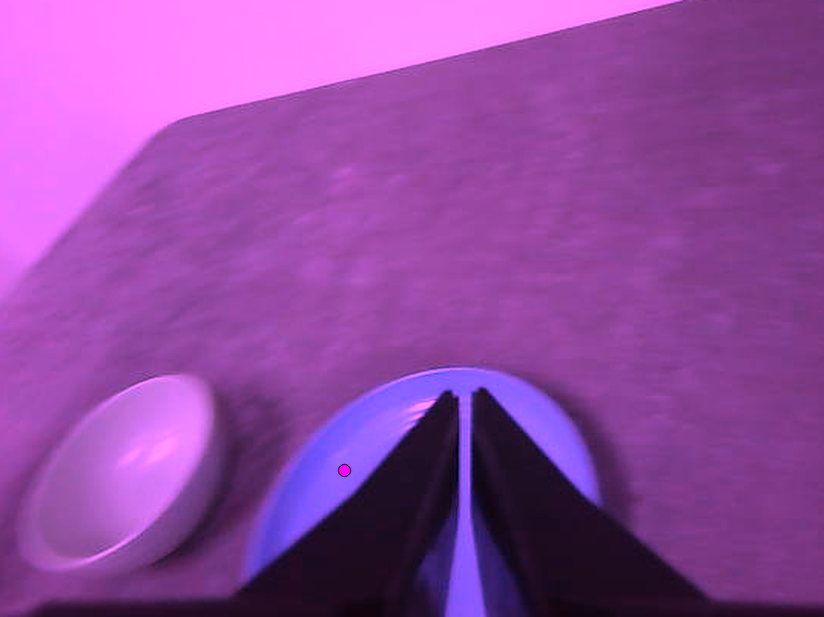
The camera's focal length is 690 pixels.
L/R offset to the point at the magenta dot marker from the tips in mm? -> left 72 millimetres
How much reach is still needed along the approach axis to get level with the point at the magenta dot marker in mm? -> ~243 millimetres
